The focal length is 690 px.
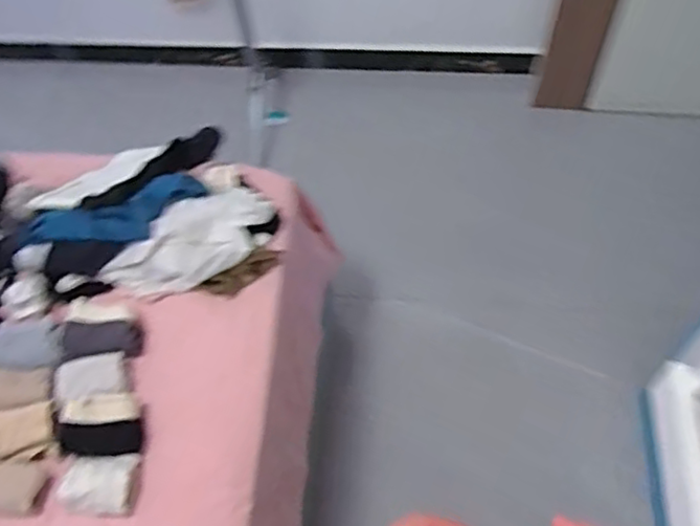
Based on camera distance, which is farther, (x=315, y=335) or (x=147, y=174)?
(x=315, y=335)

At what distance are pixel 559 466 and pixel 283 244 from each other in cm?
101.1

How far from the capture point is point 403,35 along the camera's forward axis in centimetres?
198.6

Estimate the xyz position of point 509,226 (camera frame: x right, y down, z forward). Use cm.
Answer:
(44.5, -10.1, 193.4)

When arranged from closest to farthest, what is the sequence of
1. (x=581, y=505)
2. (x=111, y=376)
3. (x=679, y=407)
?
(x=679, y=407)
(x=111, y=376)
(x=581, y=505)

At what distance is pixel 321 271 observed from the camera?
1331mm

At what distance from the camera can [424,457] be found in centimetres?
178.3

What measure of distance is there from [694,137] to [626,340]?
0.573 meters

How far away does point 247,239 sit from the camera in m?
1.107

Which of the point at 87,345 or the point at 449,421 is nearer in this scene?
the point at 87,345

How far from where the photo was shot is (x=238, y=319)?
3.534 ft

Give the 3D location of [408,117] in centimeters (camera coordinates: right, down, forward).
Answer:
(17.1, -42.2, 201.3)

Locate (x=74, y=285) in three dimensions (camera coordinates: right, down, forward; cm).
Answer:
(-43.0, 3.5, 107.3)

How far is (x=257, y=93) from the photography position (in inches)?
72.25

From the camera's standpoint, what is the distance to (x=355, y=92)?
201.6cm

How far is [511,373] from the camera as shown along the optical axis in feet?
6.030

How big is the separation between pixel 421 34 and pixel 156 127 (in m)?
0.828

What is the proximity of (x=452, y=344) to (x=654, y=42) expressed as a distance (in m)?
0.925

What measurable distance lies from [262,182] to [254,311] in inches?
9.21

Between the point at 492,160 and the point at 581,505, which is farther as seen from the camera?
the point at 492,160

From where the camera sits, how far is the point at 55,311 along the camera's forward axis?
3.492ft

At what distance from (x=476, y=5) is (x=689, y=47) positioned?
0.573 m

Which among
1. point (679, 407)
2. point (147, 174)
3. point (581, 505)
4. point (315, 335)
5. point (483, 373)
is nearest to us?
point (679, 407)
